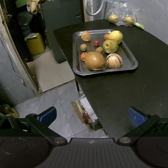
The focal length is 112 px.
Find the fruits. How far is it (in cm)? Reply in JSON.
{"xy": [95, 60], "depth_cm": 30.0}
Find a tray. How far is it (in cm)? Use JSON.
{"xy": [134, 64], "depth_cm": 33.4}
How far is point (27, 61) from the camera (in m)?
1.57
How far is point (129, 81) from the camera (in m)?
0.31
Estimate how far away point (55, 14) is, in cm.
102.8
